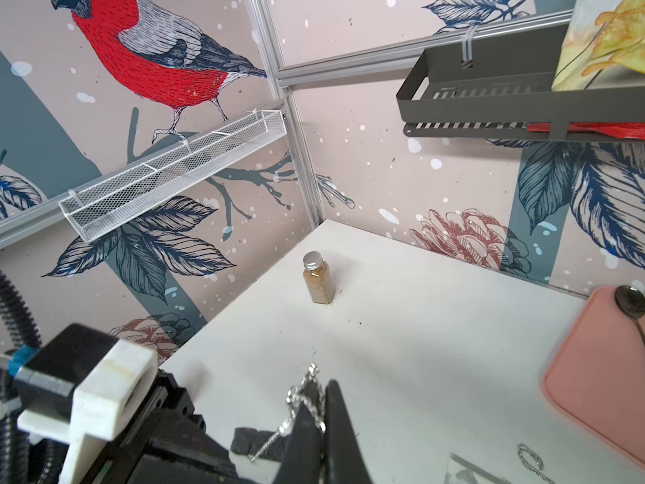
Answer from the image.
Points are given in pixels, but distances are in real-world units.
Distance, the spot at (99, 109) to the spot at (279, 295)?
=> 50.1 cm
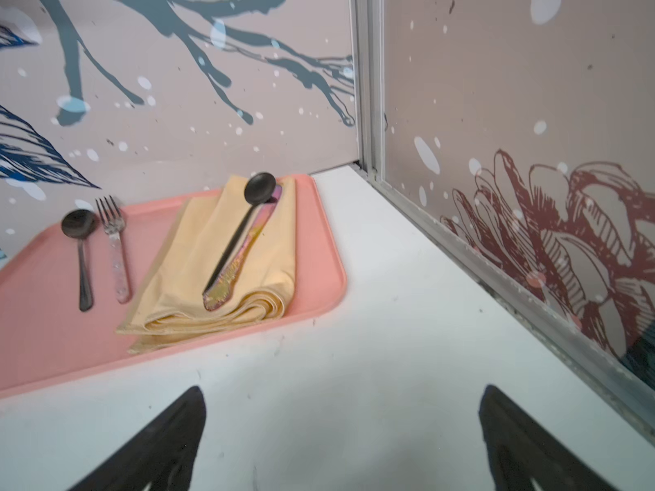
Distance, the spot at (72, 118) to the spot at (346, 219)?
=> 37.6 cm
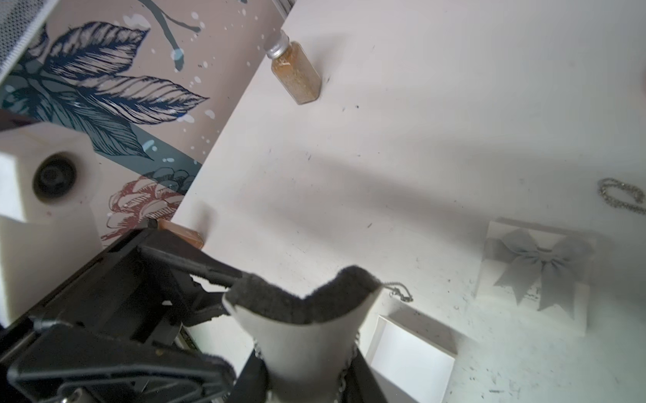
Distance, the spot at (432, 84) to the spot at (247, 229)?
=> 35.7 cm
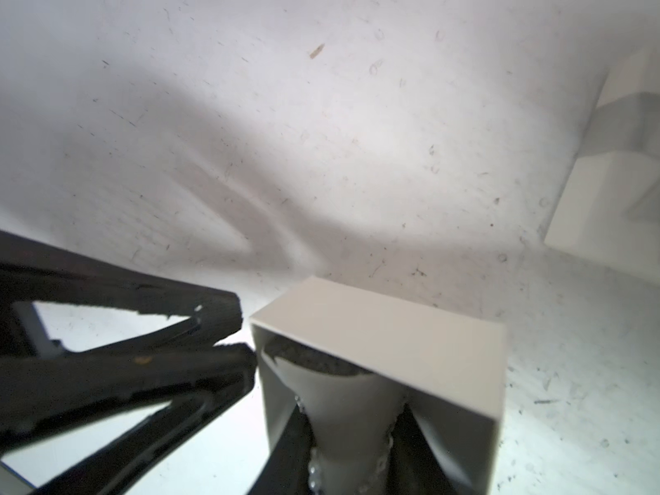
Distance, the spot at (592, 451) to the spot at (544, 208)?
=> 10.9 cm
